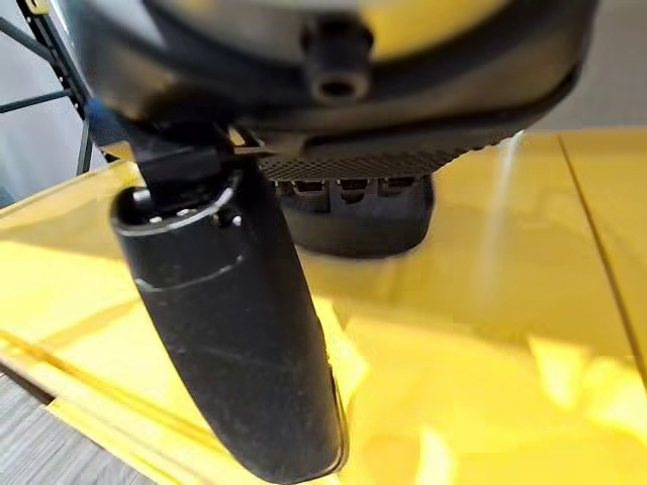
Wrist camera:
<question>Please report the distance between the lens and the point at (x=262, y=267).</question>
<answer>roughly 6.4 centimetres</answer>
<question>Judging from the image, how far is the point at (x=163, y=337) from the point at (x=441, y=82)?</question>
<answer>roughly 7.0 centimetres</answer>
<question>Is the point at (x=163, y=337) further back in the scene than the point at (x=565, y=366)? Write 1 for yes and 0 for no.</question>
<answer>0</answer>
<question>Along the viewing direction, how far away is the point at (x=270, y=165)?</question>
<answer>roughly 6.8 centimetres</answer>
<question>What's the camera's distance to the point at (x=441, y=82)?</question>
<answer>roughly 4.7 centimetres</answer>
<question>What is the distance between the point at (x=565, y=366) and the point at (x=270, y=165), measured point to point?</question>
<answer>roughly 16.3 centimetres</answer>
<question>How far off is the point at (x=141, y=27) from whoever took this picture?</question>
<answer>roughly 4.3 centimetres</answer>
